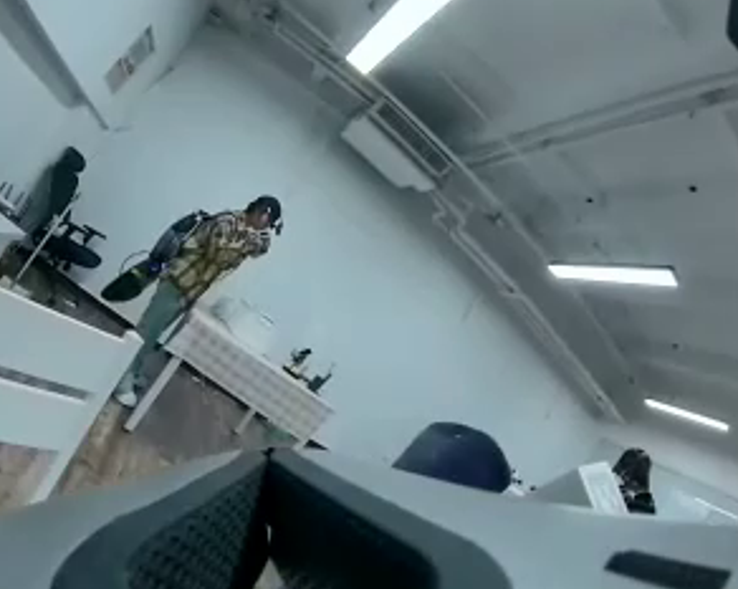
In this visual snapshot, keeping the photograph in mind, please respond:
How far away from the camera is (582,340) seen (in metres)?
5.236

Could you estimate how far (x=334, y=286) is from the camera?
12.481ft

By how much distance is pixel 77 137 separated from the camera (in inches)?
92.14

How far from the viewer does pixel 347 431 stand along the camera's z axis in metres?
3.993

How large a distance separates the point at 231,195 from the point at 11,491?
9.678ft

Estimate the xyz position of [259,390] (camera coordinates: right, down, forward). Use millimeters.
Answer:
(-575, 526, 1960)

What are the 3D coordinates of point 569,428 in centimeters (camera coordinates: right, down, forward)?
(314.5, 203.5, 572.2)

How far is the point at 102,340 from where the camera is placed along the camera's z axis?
18.32 inches

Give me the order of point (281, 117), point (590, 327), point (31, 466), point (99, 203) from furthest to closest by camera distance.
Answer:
point (590, 327) → point (281, 117) → point (99, 203) → point (31, 466)

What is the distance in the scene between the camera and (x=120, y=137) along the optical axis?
275.9cm

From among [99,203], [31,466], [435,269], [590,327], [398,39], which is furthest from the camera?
[590,327]

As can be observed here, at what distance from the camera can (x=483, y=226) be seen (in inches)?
166.81

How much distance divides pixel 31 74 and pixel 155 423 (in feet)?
7.417

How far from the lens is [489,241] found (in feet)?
14.079

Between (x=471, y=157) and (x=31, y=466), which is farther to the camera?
(x=471, y=157)

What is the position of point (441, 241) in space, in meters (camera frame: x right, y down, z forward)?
(0.812, -0.586, 4.329)

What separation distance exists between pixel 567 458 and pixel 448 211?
4611mm

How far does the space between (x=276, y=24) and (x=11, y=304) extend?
332.5cm

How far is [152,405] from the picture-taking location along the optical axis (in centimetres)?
220.4

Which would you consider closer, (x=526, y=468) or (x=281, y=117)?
(x=281, y=117)

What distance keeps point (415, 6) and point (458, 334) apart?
346.9 cm

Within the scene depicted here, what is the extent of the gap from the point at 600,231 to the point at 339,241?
2.689m

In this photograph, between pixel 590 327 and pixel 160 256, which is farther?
pixel 590 327
